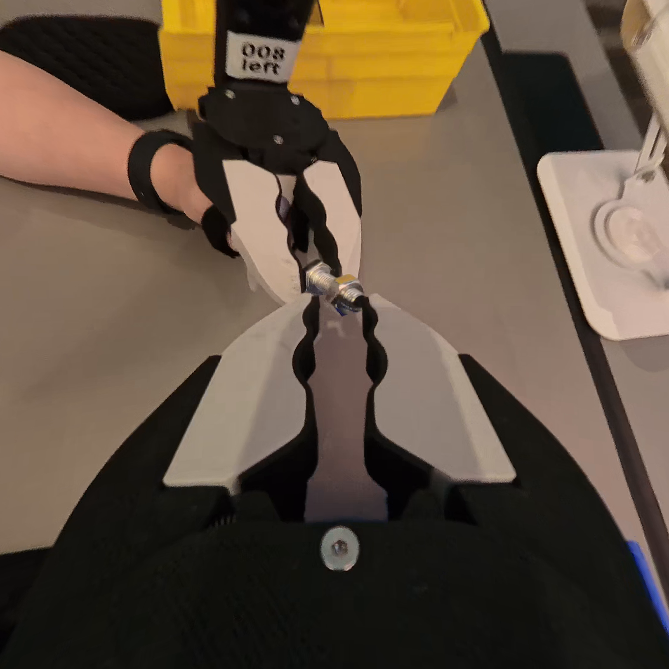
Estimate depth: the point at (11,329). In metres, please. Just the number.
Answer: 0.288
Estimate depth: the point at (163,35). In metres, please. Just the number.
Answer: 0.250
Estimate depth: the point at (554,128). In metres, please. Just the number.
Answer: 0.390
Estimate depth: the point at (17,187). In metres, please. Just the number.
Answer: 0.317
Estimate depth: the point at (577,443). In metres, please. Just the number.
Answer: 0.304
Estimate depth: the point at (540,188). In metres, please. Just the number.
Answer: 0.368
